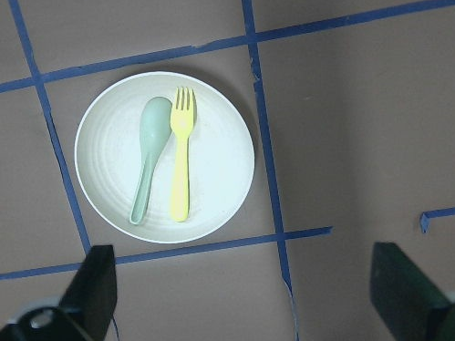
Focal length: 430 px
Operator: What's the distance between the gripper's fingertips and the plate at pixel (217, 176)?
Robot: Distance is 33.4 cm.
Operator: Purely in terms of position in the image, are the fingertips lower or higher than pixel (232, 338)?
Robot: The fingertips are higher in the image.
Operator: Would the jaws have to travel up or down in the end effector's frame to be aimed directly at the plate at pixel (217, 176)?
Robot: You'd move down.
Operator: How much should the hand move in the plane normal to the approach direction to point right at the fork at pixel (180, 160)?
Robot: It's 5.3 cm to the left and 3.9 cm down.
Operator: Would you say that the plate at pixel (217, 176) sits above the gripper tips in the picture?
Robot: Yes.
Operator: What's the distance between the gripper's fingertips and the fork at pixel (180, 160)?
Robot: Distance is 32.6 cm.
